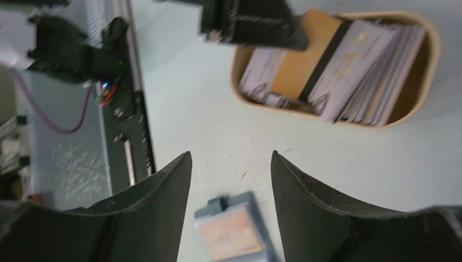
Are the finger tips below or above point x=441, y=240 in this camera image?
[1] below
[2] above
[2]
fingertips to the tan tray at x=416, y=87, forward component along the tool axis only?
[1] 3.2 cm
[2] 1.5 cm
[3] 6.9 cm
[3]
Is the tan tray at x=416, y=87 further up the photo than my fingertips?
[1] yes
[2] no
[1]
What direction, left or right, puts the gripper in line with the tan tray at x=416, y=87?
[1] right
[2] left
[1]
